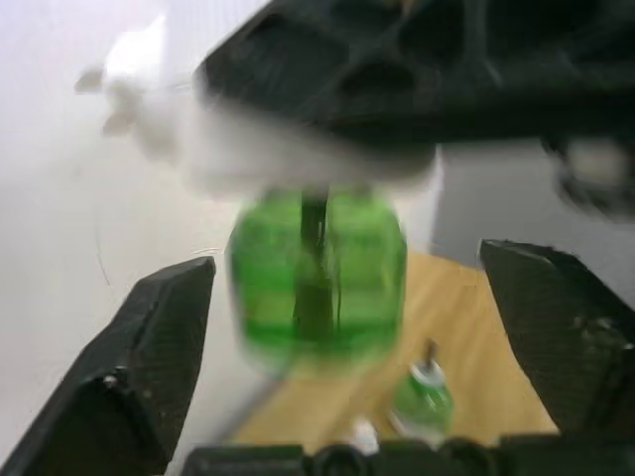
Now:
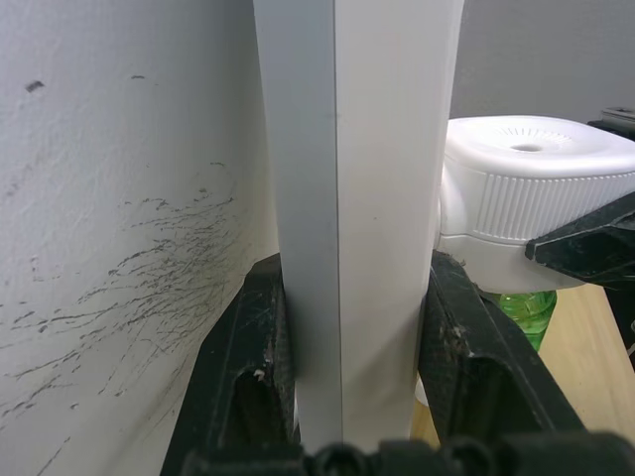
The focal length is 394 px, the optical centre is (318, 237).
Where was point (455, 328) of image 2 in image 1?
on the gripper
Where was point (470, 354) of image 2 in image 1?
on the gripper
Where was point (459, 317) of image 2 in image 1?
on the gripper
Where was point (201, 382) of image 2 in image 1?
on the gripper
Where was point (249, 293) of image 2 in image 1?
on the gripper
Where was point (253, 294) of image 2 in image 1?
on the gripper
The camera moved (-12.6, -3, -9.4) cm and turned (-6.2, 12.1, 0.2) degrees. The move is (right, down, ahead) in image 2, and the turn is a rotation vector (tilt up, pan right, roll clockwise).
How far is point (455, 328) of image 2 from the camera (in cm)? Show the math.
Match in image 1: it moves with the camera, so can't triangulate
Estimated depth ≈ 6.4 cm
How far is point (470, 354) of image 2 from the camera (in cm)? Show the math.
Match in image 1: it moves with the camera, so can't triangulate
Estimated depth ≈ 6.0 cm
